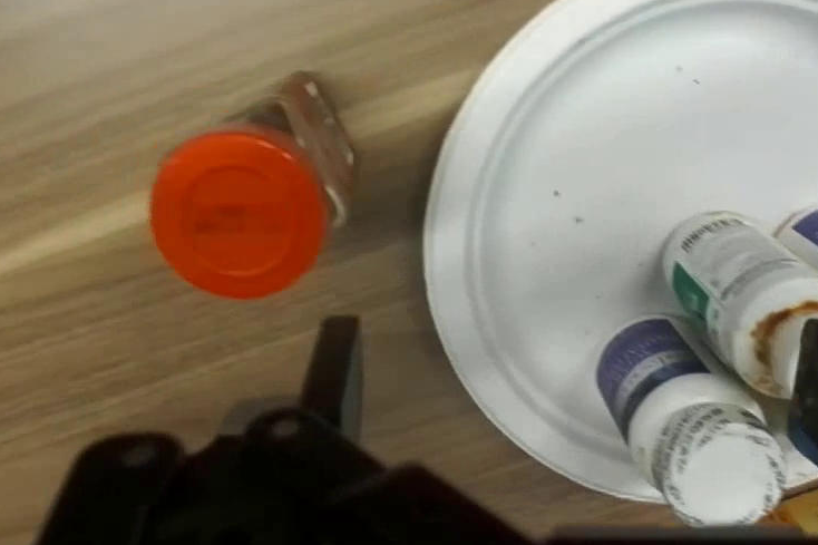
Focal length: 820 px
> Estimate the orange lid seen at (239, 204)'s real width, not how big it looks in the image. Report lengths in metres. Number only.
0.044
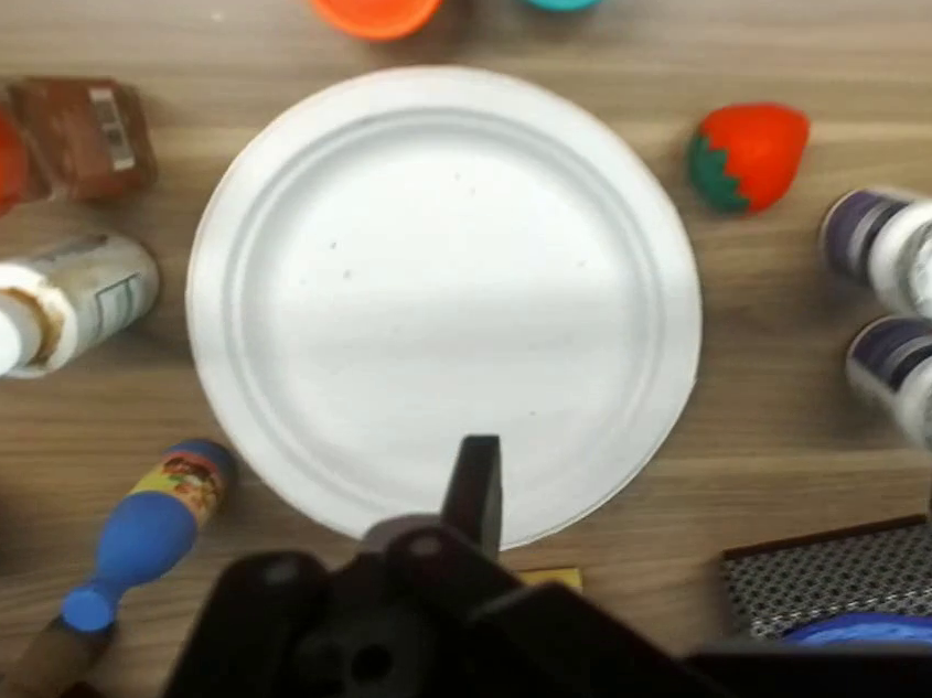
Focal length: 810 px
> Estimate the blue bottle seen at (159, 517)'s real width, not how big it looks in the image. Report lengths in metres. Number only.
0.032
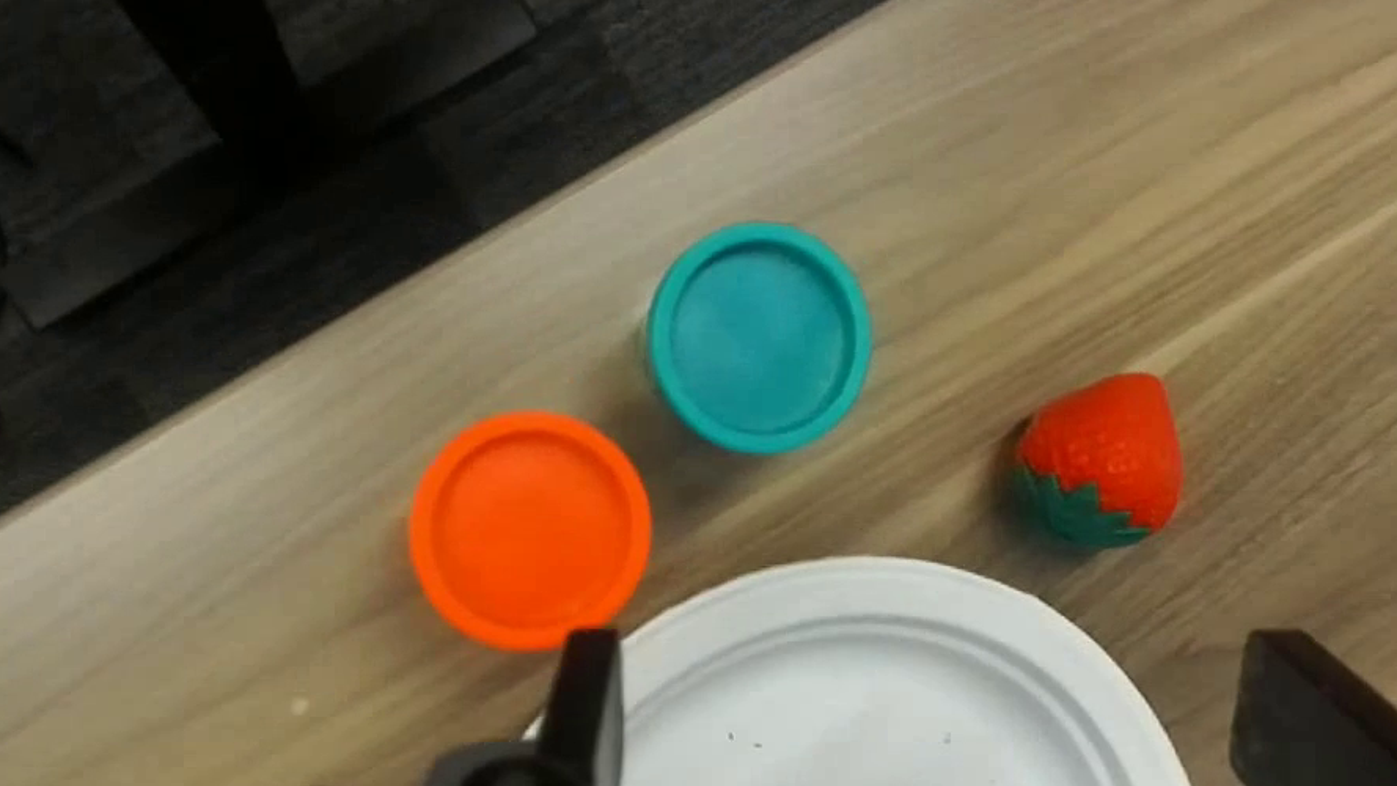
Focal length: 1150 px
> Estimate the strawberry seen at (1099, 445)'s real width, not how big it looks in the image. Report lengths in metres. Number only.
0.042
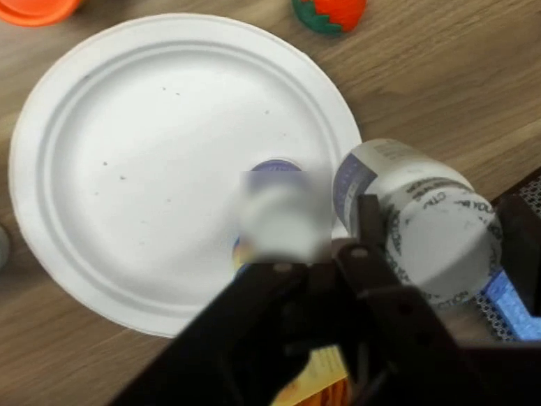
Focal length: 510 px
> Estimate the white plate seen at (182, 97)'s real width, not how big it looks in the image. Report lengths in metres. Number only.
0.207
